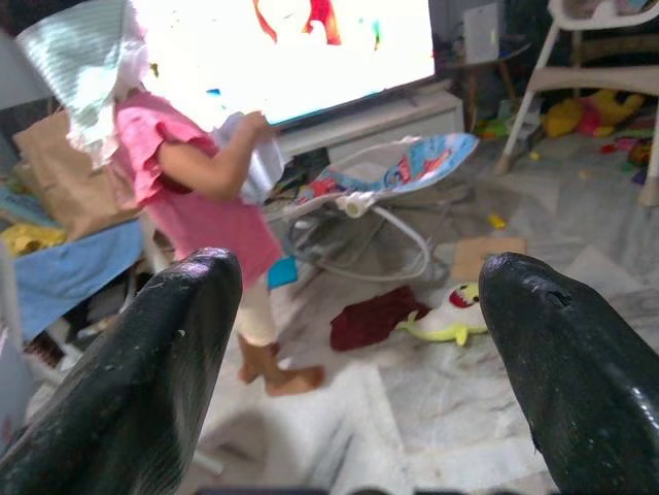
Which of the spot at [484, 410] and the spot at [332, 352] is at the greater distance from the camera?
spot at [332, 352]

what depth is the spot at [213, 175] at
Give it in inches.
23.1

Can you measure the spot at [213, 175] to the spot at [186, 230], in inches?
5.1

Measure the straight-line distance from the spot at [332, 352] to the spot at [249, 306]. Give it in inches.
16.1

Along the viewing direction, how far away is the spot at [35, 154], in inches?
45.5

